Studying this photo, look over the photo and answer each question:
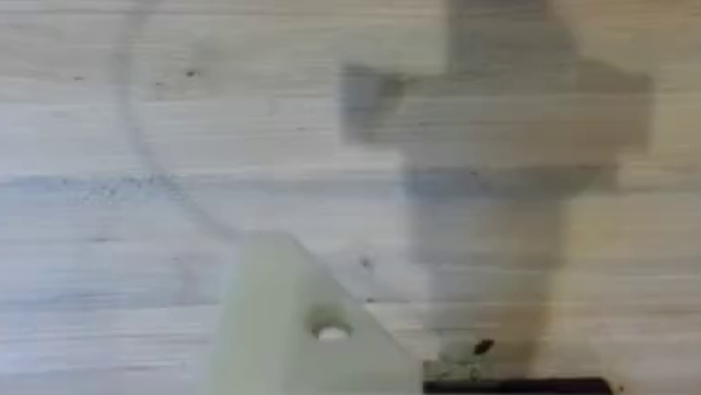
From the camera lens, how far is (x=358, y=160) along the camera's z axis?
42.7 centimetres

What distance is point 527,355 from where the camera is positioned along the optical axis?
457 millimetres

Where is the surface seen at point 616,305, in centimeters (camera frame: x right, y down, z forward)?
(17.8, 7.2, 44.1)

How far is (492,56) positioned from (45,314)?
33.8 centimetres

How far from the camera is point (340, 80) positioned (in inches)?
16.28

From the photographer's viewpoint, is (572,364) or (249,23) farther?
(572,364)

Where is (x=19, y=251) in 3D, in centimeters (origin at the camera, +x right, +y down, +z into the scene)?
(-21.3, 3.4, 46.5)

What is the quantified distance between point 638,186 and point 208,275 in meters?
0.285

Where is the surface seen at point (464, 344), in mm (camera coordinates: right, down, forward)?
(78, 99, 458)

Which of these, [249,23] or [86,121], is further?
[86,121]

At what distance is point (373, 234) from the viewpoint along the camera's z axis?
441 millimetres

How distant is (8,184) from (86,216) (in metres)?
0.051

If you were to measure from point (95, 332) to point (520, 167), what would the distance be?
30.3 centimetres

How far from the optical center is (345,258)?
44.7 cm

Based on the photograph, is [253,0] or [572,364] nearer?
[253,0]

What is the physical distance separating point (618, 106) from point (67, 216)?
1.168 ft

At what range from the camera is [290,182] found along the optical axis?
1.427ft

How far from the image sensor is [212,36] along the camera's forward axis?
0.412 meters

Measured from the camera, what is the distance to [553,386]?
0.457 metres

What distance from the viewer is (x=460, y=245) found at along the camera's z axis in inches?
17.25

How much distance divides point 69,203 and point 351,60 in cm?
20.3
